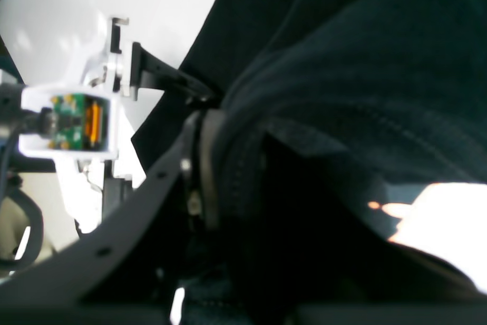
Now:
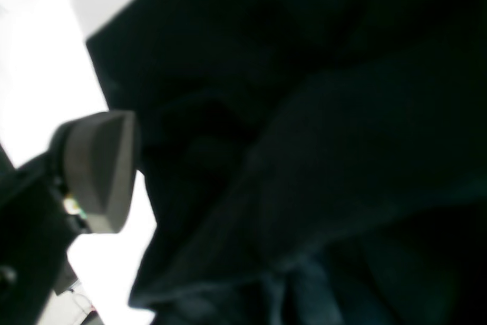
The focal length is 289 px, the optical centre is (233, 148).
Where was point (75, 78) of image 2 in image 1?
[120, 130]
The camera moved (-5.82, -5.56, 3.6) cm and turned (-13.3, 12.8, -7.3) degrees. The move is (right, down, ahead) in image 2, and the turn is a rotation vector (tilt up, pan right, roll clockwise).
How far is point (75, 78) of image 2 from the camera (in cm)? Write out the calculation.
Same point in image 1: (120, 130)
Lens distortion: small
Without the rotation = (120, 130) rotated by (13.3, -12.8, 7.3) degrees = (37, 31)
Disparity in y = 31 - 78 = -47 px
Pixels from centre = 31 - 148 = -117 px
Depth = (focal length × move down - pixels from centre × move ahead) / disparity = (289 × (-5.56) - (-117) × 3.6) / (-47) = (-1606.84 - (-421.2)) / (-47) = -1185.64 / (-47) = 25.2 cm
